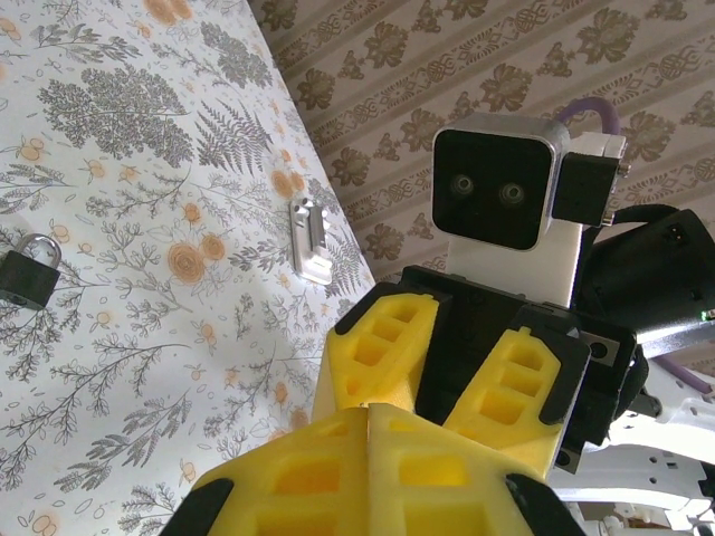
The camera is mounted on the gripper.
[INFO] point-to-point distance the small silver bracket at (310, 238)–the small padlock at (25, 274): 0.334 m
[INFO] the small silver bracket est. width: 0.047 m
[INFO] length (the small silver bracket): 0.112 m
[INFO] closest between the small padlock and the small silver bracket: the small padlock
